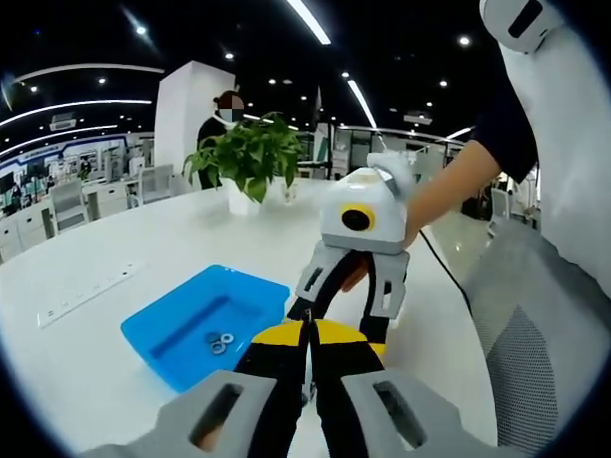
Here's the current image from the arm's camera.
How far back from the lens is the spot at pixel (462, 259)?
About 85.8 inches.
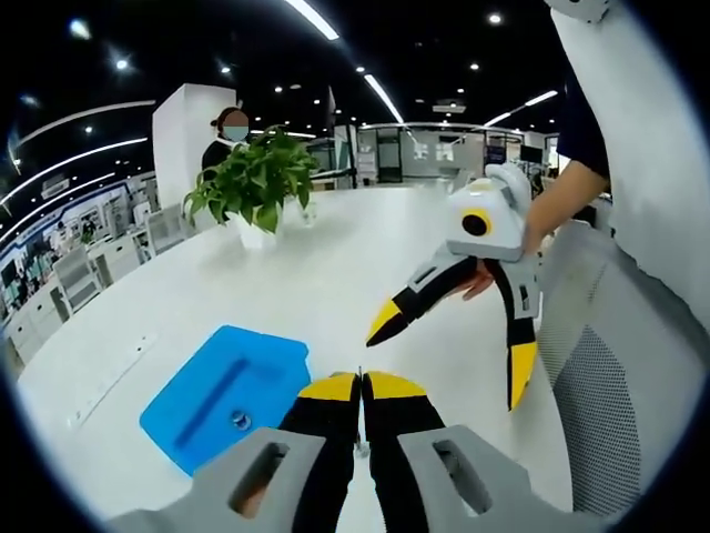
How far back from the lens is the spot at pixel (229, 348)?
About 9.4 inches.
